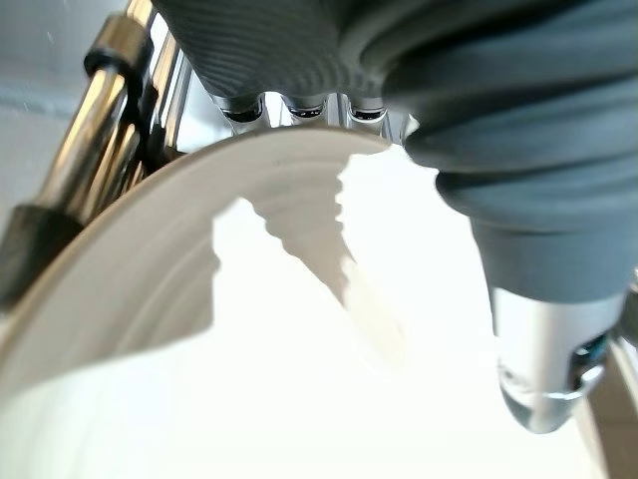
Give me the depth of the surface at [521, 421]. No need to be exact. That's 9 centimetres.
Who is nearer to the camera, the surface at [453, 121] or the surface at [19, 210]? The surface at [453, 121] is closer to the camera.
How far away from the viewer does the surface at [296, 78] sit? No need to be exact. 8 centimetres from the camera.
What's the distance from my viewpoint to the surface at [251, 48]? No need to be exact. The camera is 7 centimetres from the surface at [251, 48].
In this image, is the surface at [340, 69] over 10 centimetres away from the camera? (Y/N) N
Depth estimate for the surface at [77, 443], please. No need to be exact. The surface at [77, 443] sits about 9 centimetres away.
